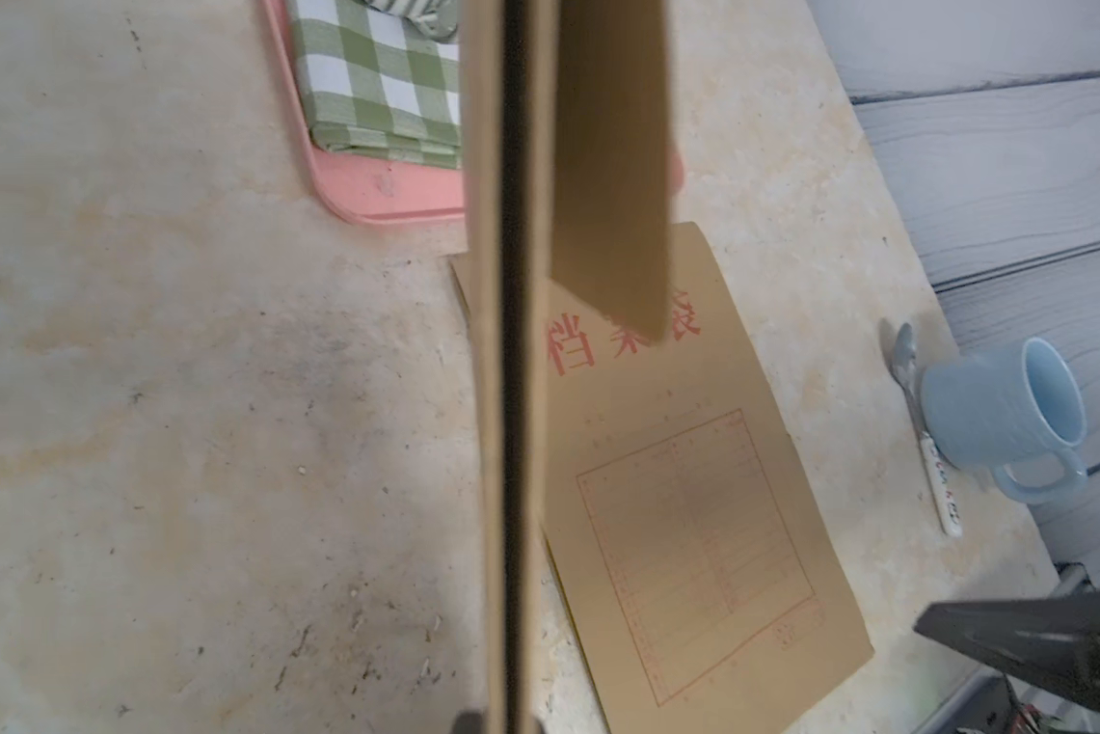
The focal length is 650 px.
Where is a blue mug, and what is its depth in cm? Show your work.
Pixel: (1006, 413)
Edges: (983, 349), (1034, 502)
Size in the image = √((1034 - 983)² + (502 - 349)²) = 161 px
Physical size ≈ 14.5 cm
Distance from the camera = focal length × physical size / size in the image = 650 × 14.5 / 161 = 58.5 cm
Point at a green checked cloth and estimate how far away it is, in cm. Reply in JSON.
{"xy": [375, 79], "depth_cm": 39.7}
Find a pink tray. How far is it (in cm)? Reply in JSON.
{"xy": [375, 192], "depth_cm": 39.0}
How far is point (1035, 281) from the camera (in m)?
0.649
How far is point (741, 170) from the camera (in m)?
0.578
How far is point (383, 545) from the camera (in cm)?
33.7
